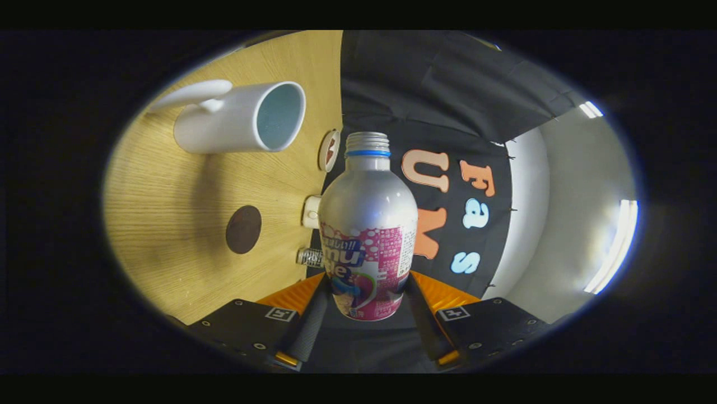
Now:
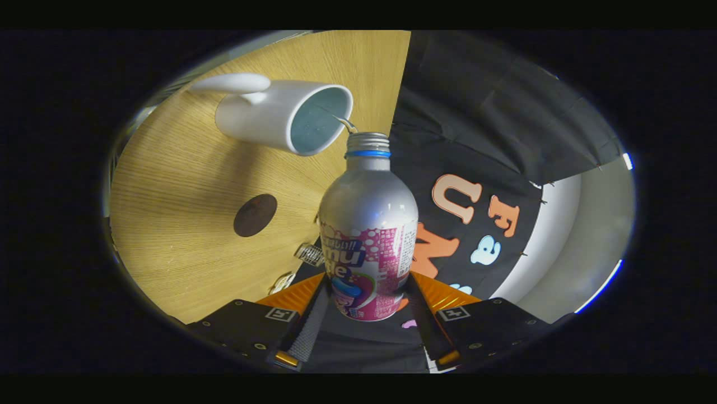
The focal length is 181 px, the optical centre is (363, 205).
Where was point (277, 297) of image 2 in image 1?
on the gripper
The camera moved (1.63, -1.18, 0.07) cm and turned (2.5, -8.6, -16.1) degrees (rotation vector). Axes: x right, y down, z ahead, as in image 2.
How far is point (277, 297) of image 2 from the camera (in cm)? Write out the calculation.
Match in image 1: it moves with the camera, so can't triangulate
Depth by eye ~ 9.3 cm
